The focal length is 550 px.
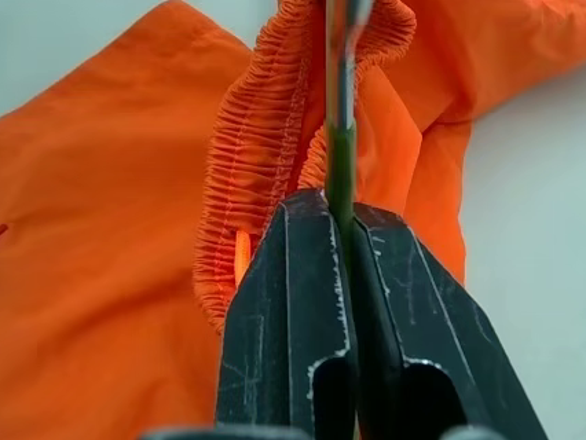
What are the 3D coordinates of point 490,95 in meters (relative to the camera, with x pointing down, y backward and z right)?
(-0.060, -0.256, 0.095)

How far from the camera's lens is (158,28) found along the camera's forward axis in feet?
0.95

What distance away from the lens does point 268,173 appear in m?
0.14

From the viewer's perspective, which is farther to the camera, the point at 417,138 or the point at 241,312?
the point at 417,138

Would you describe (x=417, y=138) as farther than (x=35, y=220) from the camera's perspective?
No

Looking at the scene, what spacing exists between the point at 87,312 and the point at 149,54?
0.460 ft

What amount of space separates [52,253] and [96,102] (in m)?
0.08

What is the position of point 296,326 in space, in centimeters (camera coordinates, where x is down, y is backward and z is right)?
(1.2, -6.1, 0.0)

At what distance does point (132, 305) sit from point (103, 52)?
14.4 centimetres

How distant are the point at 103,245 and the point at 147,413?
7.8 centimetres

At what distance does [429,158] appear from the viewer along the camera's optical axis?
25.5cm

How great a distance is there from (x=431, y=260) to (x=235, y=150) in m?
0.07

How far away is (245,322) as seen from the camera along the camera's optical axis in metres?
0.06

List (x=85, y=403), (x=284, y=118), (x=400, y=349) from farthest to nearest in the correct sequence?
(x=85, y=403) → (x=284, y=118) → (x=400, y=349)

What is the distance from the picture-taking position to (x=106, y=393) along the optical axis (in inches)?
8.67

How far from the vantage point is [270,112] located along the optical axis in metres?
0.13

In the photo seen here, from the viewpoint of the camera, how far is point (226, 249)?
0.14 m

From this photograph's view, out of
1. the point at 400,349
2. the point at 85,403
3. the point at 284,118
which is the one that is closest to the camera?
the point at 400,349

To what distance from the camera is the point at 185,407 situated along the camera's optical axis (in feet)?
0.72

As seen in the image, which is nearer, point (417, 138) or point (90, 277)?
point (417, 138)

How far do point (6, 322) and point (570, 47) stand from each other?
0.928 ft

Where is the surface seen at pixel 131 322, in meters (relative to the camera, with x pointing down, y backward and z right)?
(0.043, -0.233, -0.068)

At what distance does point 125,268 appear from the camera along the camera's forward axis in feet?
0.80
